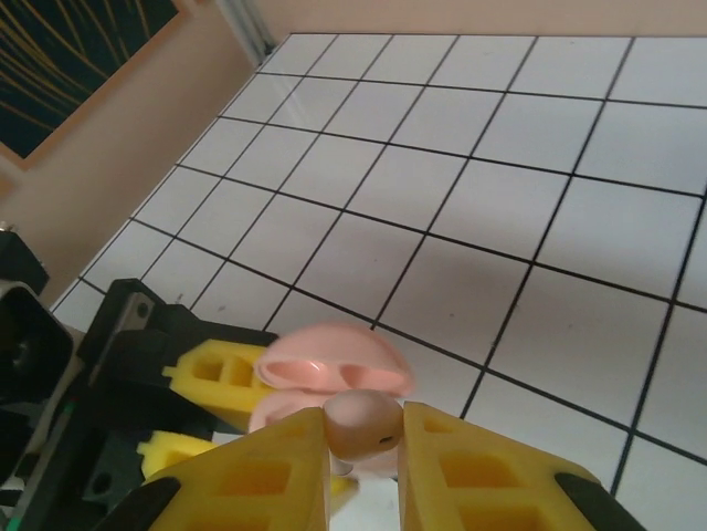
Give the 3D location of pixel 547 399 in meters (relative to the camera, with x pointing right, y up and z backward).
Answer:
(0.136, -0.091, -0.304)

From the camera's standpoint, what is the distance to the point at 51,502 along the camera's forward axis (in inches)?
4.88

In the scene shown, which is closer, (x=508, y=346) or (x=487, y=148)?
(x=508, y=346)

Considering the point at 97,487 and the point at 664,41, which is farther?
the point at 664,41

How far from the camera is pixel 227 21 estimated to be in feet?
2.33

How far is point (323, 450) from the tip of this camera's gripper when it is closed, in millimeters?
20

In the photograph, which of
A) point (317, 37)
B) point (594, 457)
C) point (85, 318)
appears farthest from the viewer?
point (317, 37)

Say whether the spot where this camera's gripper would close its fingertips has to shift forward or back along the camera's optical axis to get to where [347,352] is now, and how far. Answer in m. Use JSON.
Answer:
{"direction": "forward", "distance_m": 0.030}

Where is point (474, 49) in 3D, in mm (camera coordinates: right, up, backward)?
(151, 274, -538)

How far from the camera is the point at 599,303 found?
327 millimetres

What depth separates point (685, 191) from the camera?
1.148ft

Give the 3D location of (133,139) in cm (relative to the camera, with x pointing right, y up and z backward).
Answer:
(-32.6, 19.2, -64.1)

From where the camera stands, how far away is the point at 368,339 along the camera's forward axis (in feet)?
0.41

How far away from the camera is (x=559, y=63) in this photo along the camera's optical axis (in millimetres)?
475

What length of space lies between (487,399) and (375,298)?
0.13 meters

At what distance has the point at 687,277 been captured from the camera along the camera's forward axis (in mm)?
316

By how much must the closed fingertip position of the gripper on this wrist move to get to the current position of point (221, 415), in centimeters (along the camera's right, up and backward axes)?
(-4.8, -1.6, -5.9)

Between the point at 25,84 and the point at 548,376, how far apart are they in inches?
25.65

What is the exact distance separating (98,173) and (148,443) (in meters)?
0.60

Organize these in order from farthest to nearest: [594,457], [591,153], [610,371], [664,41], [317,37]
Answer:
1. [317,37]
2. [664,41]
3. [591,153]
4. [610,371]
5. [594,457]

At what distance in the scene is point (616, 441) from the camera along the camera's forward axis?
0.912 feet

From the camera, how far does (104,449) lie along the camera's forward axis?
0.435 feet

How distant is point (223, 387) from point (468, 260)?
285 mm

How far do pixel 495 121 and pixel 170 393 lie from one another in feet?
1.41

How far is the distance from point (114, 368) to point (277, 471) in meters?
0.10

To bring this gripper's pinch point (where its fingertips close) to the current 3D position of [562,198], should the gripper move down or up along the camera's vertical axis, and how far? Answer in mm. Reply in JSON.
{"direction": "up", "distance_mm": 98}
